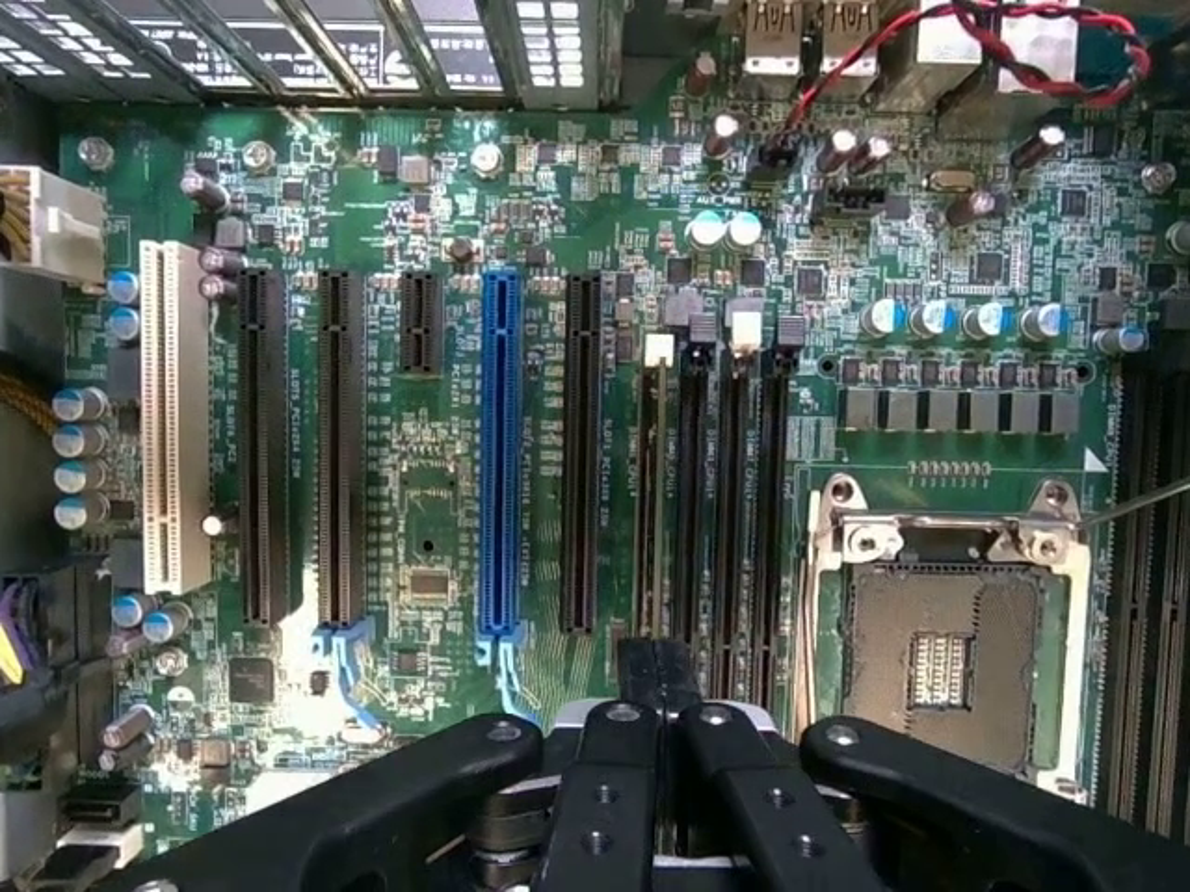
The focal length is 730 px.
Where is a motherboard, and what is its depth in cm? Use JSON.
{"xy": [486, 398], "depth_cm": 18.2}
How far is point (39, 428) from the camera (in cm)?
18.5
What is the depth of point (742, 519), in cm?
18.8
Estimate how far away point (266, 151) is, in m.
0.183
